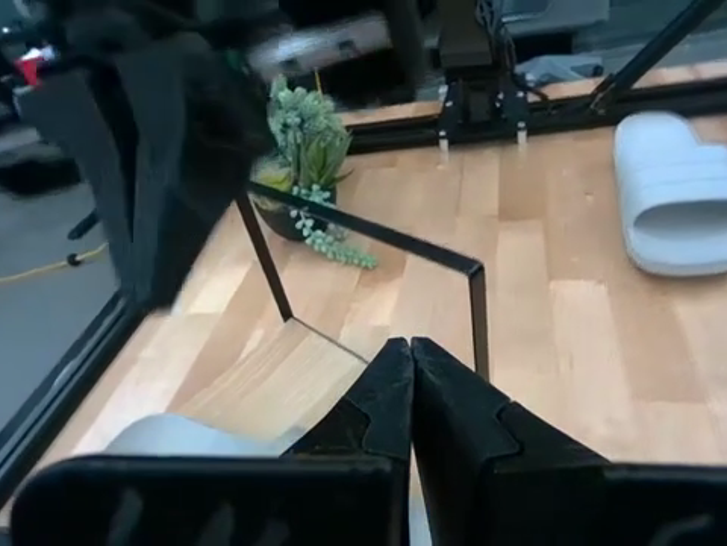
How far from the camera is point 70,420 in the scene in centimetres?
46.0

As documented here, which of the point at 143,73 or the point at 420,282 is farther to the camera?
the point at 420,282

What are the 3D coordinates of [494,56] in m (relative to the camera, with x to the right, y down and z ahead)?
(0.166, -0.275, 0.628)

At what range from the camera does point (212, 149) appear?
0.167 meters

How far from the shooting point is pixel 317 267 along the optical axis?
0.571 m

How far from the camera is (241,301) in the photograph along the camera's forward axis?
552mm

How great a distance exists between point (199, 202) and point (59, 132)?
0.060 m

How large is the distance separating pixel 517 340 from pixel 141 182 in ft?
1.124

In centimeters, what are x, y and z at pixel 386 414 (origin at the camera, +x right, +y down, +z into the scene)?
(0.3, 2.0, 7.0)

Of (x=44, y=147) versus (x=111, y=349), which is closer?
(x=44, y=147)

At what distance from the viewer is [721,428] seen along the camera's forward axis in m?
0.325

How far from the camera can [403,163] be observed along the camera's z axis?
73.1cm

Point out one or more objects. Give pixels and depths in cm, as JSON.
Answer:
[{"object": "small green plant", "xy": [306, 144], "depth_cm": 58.1}]

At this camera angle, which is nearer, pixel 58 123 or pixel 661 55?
pixel 58 123

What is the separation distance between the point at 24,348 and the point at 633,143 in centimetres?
270.8

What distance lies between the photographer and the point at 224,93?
0.163 m

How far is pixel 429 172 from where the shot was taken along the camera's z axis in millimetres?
693

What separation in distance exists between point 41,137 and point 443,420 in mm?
185
